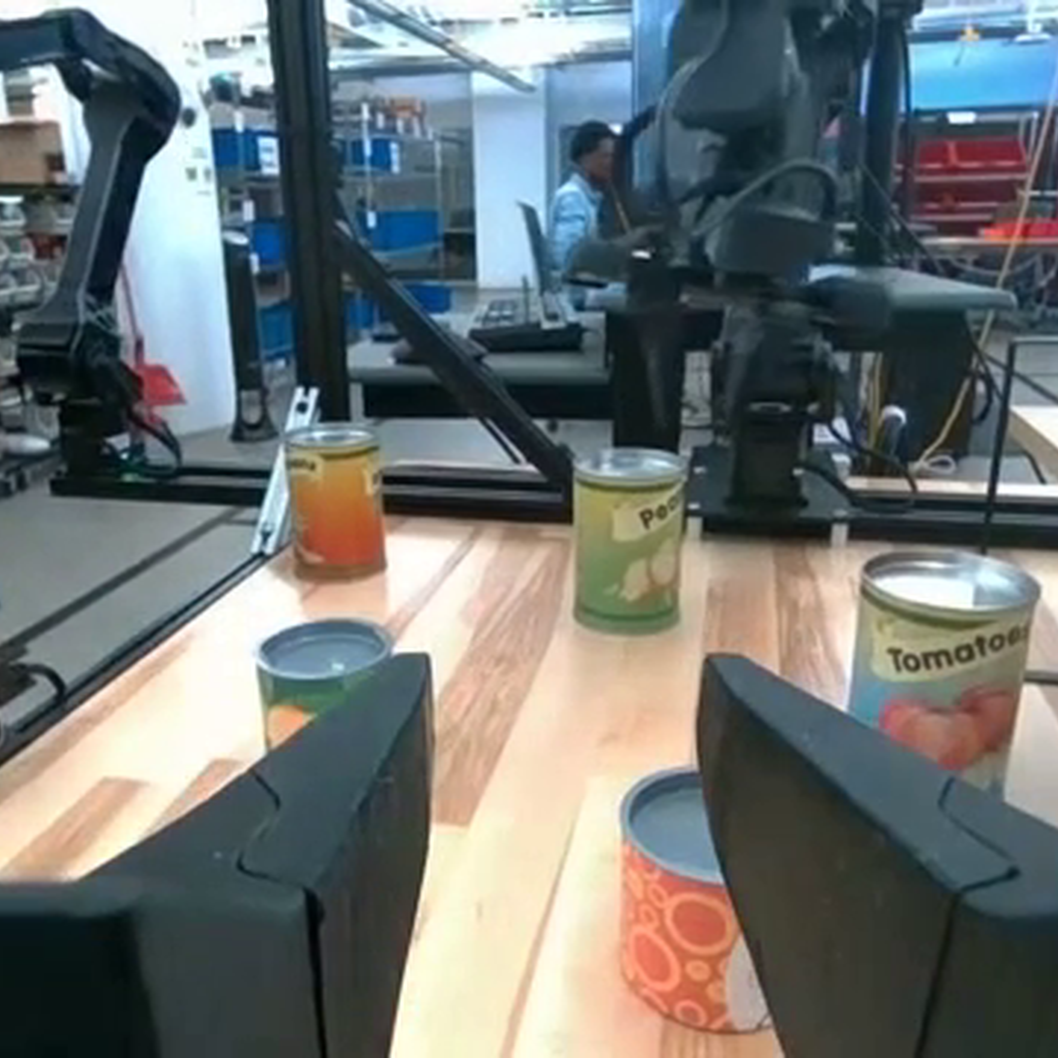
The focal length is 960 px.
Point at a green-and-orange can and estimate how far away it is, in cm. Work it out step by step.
Pixel: (333, 454)
Edges: (330, 428), (343, 577)
Size in pixels = sqrt((343 - 330)**2 + (577 - 428)**2) = 150 px
Actual size ~ 10.7 cm
Depth = focal length * actual size / size in pixels = 960 * 10.7 / 150 = 68.5 cm
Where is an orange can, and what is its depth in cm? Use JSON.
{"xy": [686, 959], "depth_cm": 29.6}
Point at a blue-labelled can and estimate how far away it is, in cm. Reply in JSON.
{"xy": [947, 603], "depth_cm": 36.8}
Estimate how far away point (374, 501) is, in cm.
67.7
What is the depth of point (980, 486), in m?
0.792
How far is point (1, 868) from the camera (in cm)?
38.6
